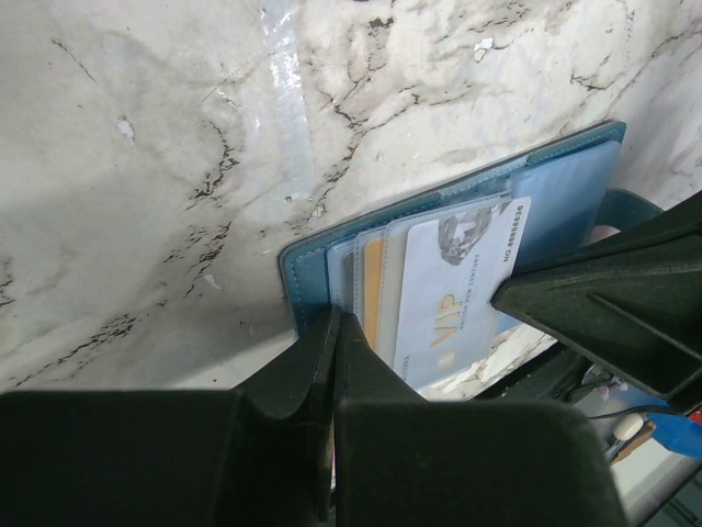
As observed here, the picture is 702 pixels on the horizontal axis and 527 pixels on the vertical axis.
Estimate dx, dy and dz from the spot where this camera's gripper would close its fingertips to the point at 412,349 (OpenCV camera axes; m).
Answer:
(0.030, 0.014, 0.027)

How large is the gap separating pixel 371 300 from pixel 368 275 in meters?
0.011

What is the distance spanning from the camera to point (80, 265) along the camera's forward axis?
0.320ft

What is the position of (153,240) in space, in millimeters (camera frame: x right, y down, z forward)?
(-49, -7, 104)

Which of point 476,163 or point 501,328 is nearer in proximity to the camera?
point 476,163

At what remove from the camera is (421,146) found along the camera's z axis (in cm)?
13.3

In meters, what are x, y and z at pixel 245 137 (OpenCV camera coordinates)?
(-0.026, -0.031, 0.102)

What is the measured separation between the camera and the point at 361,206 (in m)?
0.134

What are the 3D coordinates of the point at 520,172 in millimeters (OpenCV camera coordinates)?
(62, -36, 160)

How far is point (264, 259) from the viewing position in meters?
0.125

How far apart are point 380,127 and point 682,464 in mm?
2956

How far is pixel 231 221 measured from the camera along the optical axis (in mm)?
112

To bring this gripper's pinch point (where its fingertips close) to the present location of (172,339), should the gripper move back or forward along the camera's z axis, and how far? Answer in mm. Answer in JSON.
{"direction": "back", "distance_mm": 26}

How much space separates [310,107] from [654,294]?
0.148 meters

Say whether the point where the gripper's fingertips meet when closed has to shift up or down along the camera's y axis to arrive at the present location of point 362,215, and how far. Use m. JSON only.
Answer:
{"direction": "up", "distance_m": 0.035}

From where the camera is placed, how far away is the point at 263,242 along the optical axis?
0.122 meters

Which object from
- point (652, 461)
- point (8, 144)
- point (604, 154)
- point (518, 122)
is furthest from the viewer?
point (652, 461)

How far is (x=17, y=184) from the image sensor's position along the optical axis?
0.271 ft

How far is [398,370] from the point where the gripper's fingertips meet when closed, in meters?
0.046

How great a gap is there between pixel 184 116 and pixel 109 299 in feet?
0.161

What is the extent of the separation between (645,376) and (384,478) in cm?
18.7

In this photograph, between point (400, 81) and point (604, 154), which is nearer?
point (400, 81)

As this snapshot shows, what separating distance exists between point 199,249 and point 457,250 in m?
0.089

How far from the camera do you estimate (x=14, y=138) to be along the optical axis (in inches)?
3.09

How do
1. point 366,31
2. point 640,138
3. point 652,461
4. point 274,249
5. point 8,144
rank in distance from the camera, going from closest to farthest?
point 8,144
point 366,31
point 274,249
point 640,138
point 652,461

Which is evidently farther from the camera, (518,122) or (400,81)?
(518,122)

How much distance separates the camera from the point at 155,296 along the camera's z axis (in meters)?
0.113
